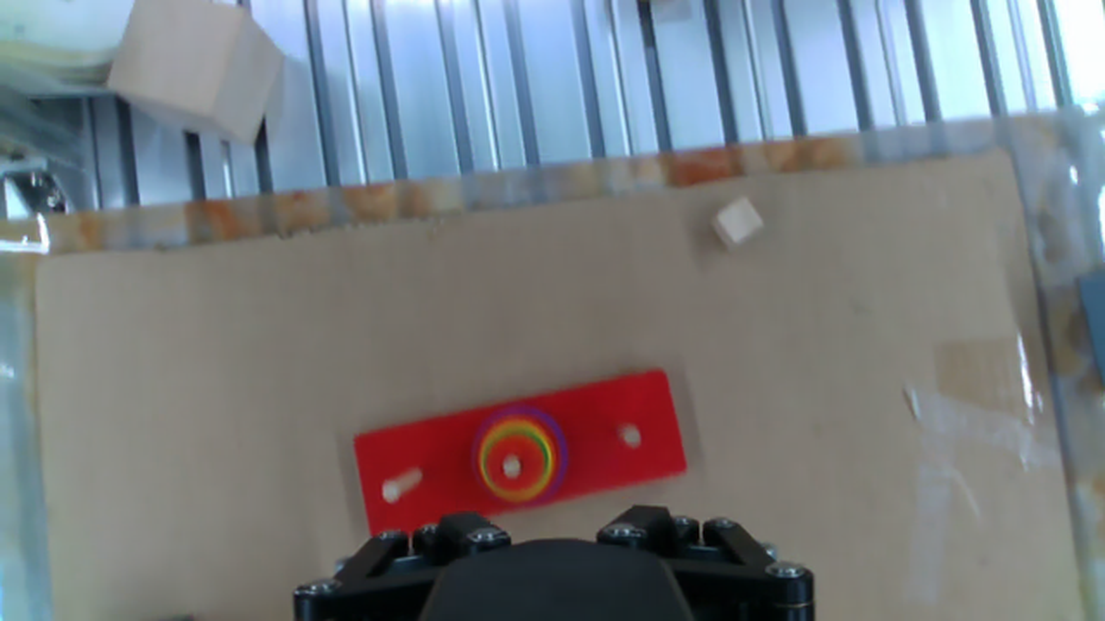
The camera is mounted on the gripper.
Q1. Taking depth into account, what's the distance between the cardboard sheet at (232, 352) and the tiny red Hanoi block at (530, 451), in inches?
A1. 8 inches

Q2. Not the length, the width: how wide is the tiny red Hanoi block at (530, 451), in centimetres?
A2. 6 centimetres

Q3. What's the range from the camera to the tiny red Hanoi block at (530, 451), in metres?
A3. 0.39 metres

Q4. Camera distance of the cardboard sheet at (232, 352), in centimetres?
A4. 46 centimetres

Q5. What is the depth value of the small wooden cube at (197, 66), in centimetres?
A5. 41 centimetres

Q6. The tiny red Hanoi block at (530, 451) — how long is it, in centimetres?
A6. 18 centimetres

